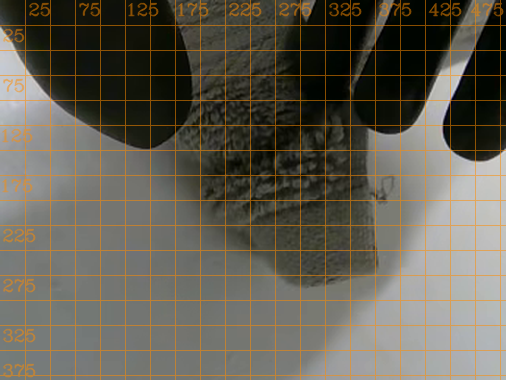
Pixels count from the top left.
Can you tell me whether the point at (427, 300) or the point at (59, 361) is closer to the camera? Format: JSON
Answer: {"estimate": "point at (59, 361)"}
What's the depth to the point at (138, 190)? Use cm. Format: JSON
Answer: {"estimate_cm": 13.7}
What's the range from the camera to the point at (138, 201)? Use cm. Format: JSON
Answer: {"estimate_cm": 13.6}
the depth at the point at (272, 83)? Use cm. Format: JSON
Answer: {"estimate_cm": 12.7}
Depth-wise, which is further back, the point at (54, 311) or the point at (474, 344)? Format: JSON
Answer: {"estimate": "point at (474, 344)"}
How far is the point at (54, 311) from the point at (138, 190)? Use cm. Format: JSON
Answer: {"estimate_cm": 3.4}
